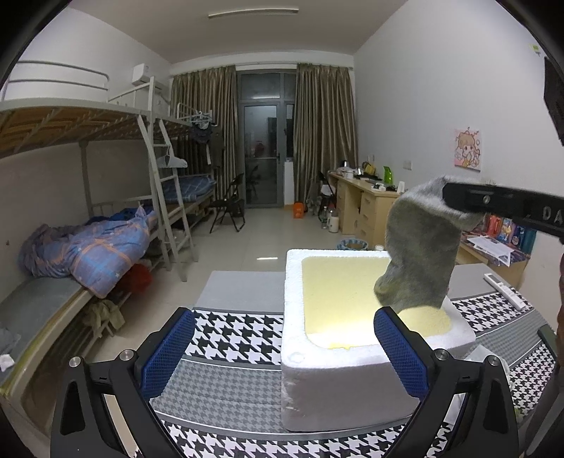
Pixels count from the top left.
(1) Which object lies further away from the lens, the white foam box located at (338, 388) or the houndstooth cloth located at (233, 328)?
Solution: the houndstooth cloth
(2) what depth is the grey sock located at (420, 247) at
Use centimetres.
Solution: 15.6cm
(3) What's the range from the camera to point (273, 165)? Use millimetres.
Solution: 3746mm
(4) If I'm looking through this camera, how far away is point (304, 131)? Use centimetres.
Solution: 334.0cm
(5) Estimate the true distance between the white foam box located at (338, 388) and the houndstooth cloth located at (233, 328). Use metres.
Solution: 0.266m
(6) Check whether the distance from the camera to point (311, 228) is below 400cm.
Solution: yes
